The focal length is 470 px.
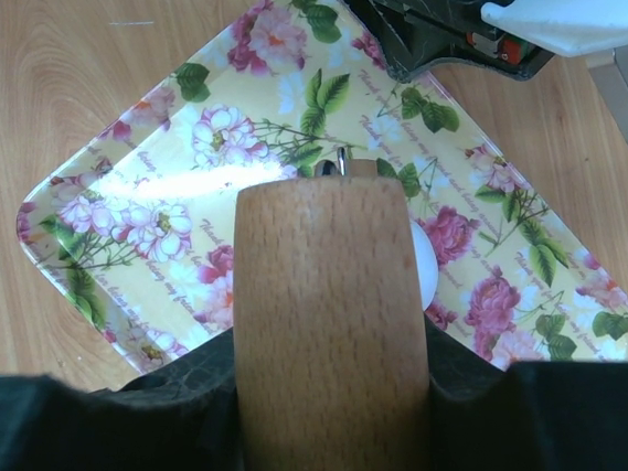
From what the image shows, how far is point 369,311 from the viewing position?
0.07 m

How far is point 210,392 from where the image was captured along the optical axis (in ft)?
0.24

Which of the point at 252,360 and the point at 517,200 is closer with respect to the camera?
the point at 252,360

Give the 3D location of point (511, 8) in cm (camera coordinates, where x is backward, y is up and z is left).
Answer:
(-13.0, 6.5, -5.6)

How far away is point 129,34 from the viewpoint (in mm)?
264

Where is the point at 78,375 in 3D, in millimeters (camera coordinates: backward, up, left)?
(-256, -72, 120)

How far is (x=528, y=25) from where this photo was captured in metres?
0.12

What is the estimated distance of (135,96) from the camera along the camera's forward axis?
10.36 inches

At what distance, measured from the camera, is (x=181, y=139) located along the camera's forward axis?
25.9cm

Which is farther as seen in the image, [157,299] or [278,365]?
[157,299]

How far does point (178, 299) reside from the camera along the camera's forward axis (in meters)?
0.26

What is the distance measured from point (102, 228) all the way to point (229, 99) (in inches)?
3.72

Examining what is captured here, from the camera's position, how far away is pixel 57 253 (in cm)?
25.2

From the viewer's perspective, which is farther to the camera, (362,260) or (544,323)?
(544,323)

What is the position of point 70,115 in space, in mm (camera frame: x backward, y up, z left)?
(-262, 63, 127)

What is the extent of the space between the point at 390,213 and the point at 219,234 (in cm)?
18.6

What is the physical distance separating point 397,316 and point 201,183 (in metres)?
0.20

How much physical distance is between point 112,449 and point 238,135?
0.753 feet

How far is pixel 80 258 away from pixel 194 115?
95mm

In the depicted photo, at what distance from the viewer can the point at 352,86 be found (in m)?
0.26

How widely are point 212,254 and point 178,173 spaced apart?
4.6cm
